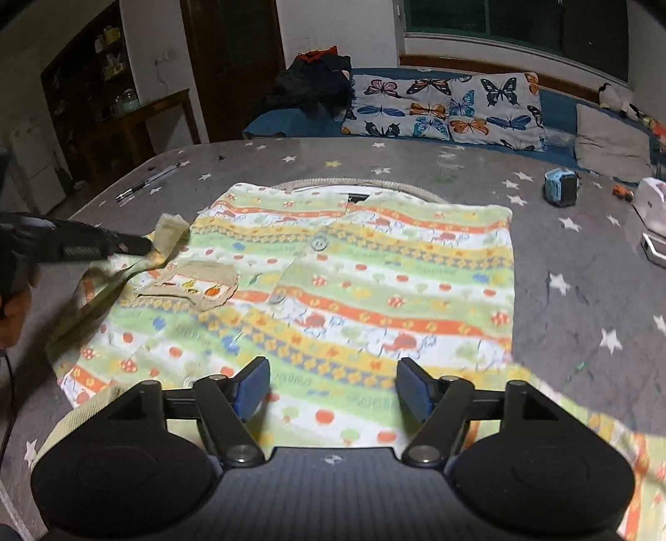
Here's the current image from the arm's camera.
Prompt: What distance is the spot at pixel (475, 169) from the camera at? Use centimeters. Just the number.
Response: 37.1

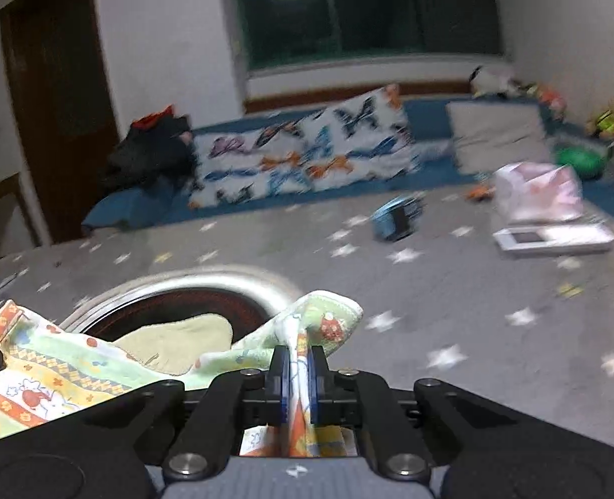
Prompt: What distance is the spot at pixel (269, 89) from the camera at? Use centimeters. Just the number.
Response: 237.4

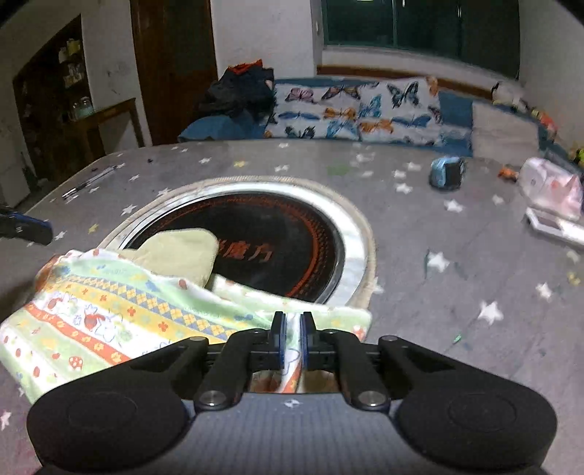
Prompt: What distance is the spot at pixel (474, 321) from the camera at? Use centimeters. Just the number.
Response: 16.5

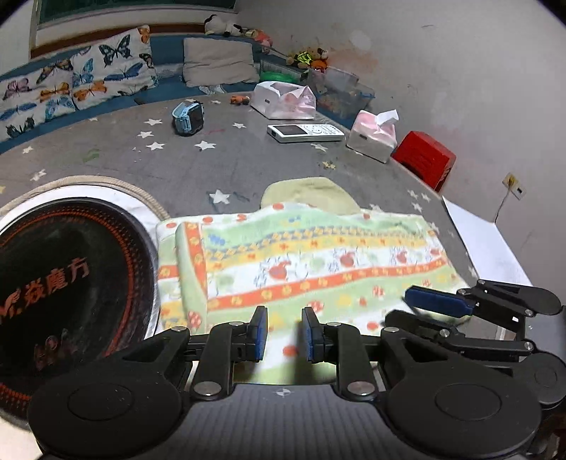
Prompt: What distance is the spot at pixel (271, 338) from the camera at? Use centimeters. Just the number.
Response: 16.0

